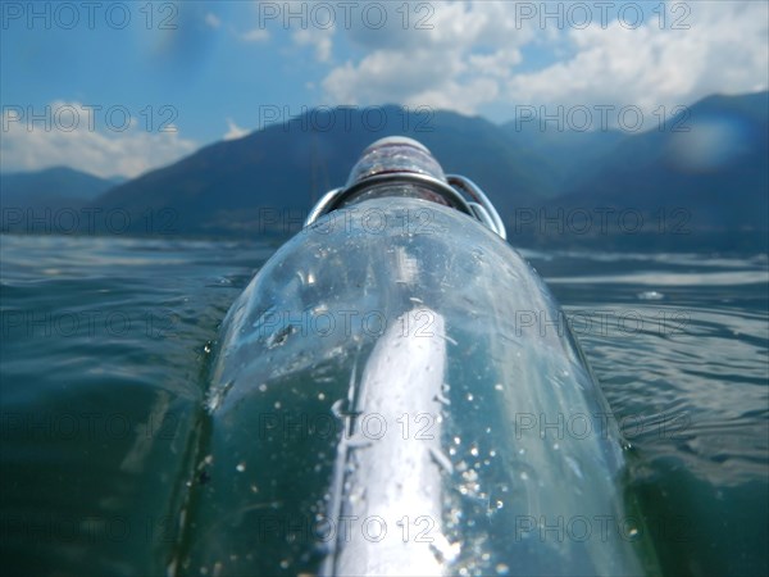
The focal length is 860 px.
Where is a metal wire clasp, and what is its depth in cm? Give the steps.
Position in the image: (445, 190)
Endpoints: (327, 192), (488, 200)
Size in the image = sqrt((488 - 327)**2 + (200 - 192)**2) = 161 px
True size ~ 4.2 cm
Depth = focal length * true size / size in the image = 860 * 4.2 / 161 = 22.4 cm
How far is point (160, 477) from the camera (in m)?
0.13
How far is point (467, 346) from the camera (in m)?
0.13
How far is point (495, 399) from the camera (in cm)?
12.6
